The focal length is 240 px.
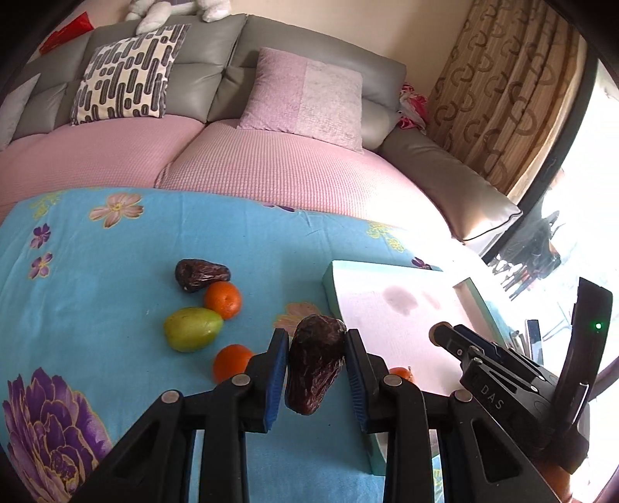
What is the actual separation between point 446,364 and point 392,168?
2.222 feet

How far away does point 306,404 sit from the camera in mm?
101

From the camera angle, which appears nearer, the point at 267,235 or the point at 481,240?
the point at 267,235

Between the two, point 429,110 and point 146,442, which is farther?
point 429,110

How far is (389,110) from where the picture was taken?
2.815ft

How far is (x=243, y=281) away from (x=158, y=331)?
4.17 inches

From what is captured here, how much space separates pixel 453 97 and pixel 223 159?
4.401 feet

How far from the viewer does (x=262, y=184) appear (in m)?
0.405

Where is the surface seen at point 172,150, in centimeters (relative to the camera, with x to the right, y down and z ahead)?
(-35.1, -30.5, 45.7)

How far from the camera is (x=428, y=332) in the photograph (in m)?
0.286

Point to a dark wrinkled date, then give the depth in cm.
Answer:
(315,368), 10.3 cm

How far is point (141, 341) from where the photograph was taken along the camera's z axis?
0.540 feet

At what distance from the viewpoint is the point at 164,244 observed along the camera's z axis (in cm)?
23.9

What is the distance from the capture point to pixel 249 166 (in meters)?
0.425

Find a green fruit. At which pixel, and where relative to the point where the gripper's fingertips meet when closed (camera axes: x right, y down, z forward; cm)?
(192,329), offset (-9.6, 1.0, 3.8)

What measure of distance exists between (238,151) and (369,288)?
0.403m

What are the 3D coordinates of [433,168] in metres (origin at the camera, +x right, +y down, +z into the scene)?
(0.426, -0.372, 0.711)

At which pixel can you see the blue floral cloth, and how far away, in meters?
[116, 263], 0.196 meters

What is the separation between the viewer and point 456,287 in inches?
15.19

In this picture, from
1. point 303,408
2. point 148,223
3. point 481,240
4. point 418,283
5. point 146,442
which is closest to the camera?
point 146,442
